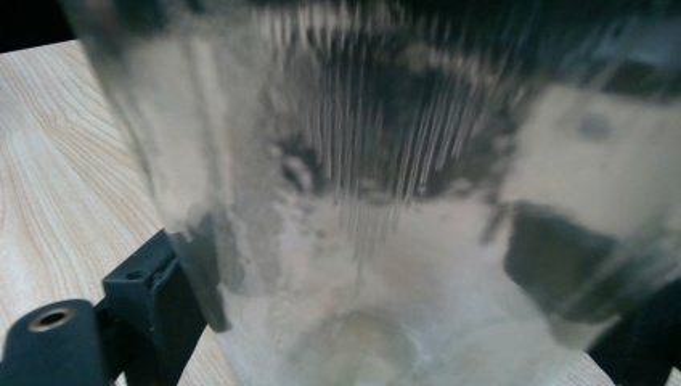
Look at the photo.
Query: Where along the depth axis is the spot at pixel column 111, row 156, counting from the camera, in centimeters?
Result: 26.0 centimeters
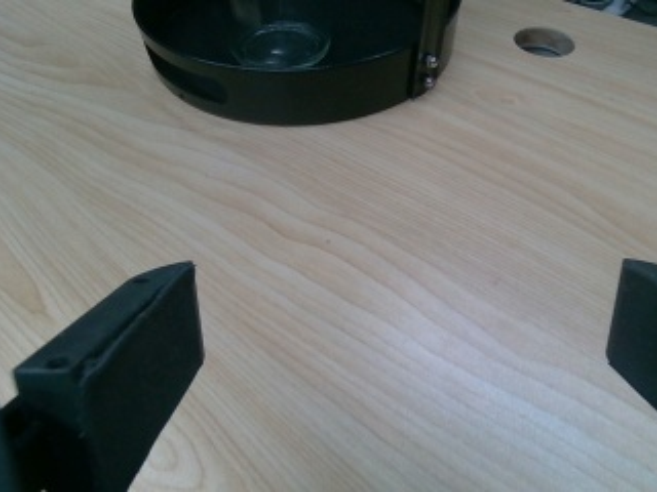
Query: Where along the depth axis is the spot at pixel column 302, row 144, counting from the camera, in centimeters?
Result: 29.4 centimeters
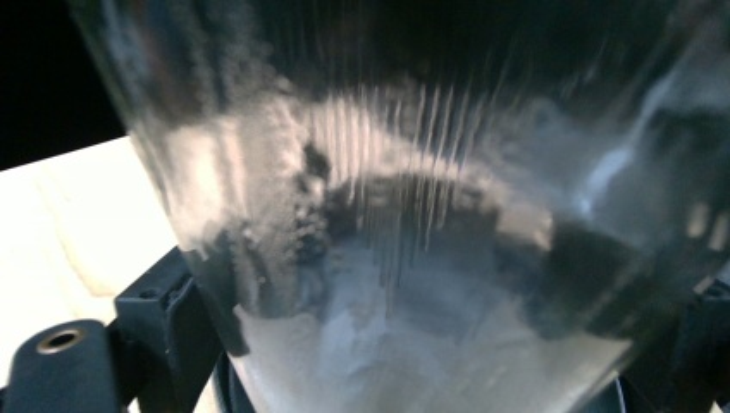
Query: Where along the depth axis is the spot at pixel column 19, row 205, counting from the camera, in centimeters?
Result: 32.4 centimeters
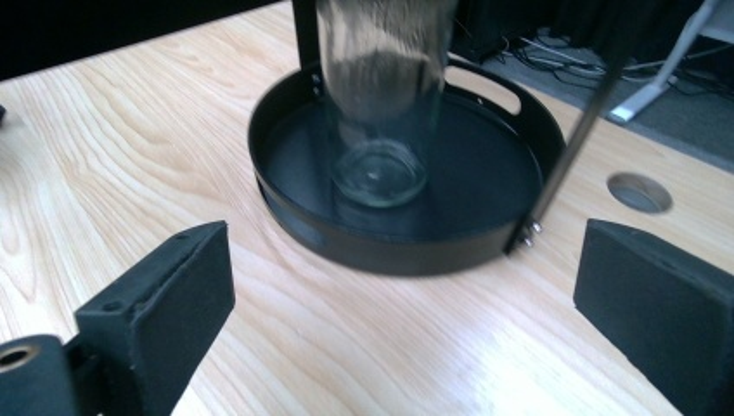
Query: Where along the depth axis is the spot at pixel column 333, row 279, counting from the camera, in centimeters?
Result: 25.3 centimeters
